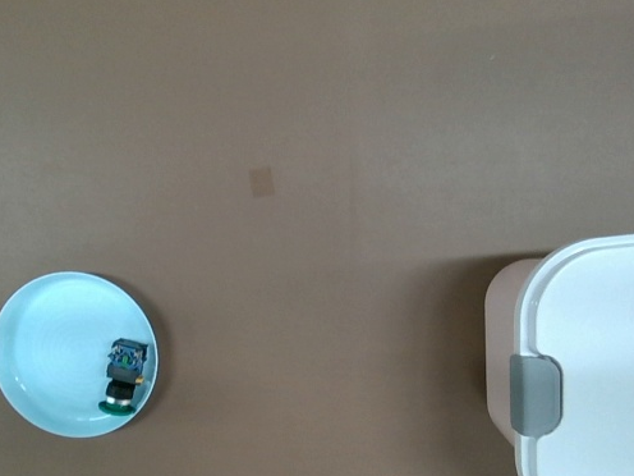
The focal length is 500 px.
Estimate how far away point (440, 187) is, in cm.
51.7
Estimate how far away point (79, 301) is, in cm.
54.7
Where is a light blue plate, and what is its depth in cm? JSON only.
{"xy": [58, 325], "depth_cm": 55.2}
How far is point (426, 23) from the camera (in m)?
0.50
